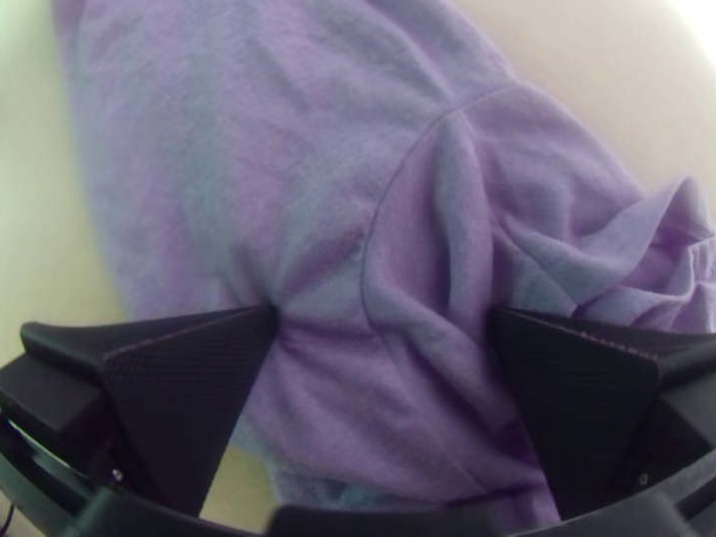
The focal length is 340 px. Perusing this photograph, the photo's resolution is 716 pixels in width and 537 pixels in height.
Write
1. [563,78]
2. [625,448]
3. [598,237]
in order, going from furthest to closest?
[563,78] > [598,237] > [625,448]

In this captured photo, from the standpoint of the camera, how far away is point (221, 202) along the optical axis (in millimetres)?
95

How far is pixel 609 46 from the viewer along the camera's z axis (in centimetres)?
10.9

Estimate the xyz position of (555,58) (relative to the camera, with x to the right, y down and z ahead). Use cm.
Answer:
(8.6, -9.0, 11.0)

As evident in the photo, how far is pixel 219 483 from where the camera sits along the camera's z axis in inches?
4.70

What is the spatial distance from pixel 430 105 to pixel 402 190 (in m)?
0.028

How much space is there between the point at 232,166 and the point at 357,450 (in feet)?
0.304

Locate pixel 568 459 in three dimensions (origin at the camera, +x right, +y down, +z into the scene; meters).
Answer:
(0.046, 0.046, 0.058)

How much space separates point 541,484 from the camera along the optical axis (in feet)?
0.303

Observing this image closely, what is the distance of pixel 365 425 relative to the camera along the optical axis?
0.307ft

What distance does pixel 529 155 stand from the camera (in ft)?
0.300

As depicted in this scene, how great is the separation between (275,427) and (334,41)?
0.124 meters

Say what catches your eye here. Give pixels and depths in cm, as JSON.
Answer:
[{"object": "t-shirt", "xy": [235, 149], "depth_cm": 9.4}]

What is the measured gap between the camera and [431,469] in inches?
3.65

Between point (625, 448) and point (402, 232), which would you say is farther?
point (402, 232)

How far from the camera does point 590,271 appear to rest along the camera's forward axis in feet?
0.267

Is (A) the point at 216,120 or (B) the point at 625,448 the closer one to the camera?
(B) the point at 625,448

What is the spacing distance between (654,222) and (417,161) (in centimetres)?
8.2
